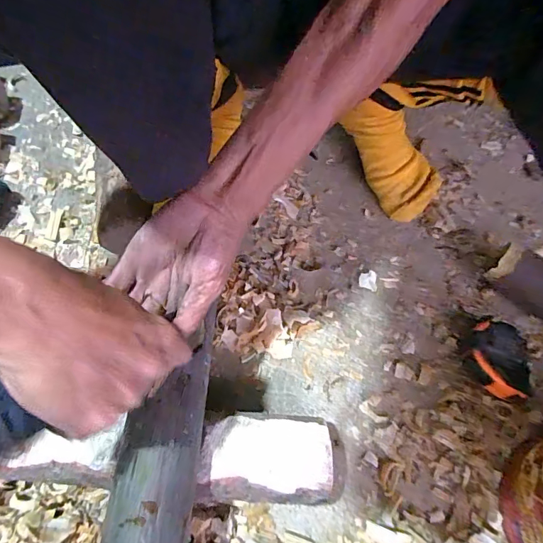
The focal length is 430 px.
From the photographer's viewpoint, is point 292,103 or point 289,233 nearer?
point 292,103

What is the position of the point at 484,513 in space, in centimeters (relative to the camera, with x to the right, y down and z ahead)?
(18.2, 21.0, 40.3)

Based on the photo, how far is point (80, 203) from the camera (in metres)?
0.51

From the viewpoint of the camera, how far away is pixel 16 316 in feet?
0.61

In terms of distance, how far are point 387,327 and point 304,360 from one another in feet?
0.32

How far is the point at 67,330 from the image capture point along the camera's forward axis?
7.89 inches

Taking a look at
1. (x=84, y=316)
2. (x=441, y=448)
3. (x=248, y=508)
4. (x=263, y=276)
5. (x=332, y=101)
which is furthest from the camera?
(x=263, y=276)

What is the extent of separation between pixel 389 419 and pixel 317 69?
325 millimetres

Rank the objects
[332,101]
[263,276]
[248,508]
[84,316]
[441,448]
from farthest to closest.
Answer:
[263,276] > [441,448] > [248,508] > [332,101] > [84,316]

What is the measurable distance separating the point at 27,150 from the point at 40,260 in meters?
0.43

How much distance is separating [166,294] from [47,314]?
0.13 meters

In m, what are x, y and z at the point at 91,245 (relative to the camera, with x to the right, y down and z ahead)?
(-0.214, -0.032, 0.487)

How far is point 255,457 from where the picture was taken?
1.179ft

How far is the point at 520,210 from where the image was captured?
0.57 metres

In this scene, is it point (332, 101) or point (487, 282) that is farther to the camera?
point (487, 282)

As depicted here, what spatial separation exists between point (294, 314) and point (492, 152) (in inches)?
14.36

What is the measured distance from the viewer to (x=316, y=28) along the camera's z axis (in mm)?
300

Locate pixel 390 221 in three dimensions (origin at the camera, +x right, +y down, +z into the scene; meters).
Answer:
(0.140, -0.062, 0.538)

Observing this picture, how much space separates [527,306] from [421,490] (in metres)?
0.23

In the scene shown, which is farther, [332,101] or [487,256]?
[487,256]

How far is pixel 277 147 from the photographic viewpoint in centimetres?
30.8

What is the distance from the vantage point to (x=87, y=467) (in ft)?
1.10

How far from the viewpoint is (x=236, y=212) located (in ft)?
1.02
